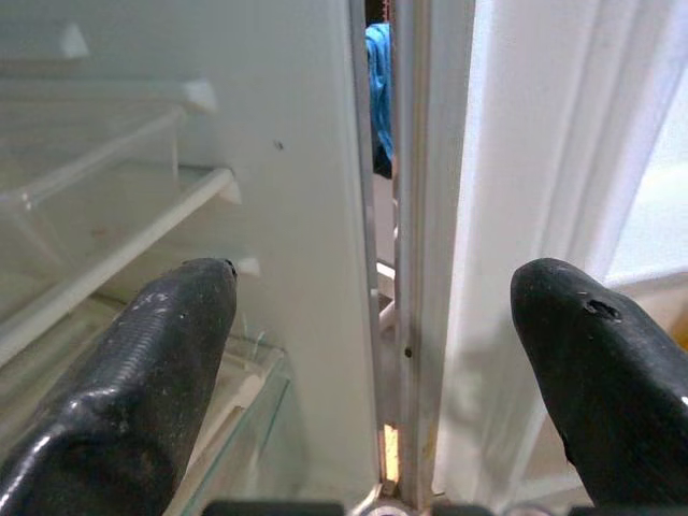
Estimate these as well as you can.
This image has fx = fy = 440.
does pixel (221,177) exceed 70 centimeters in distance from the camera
no
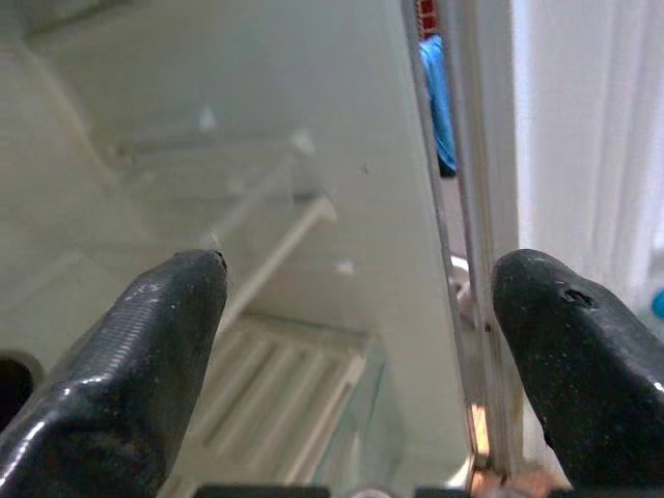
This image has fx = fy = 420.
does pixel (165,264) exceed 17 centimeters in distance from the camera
no
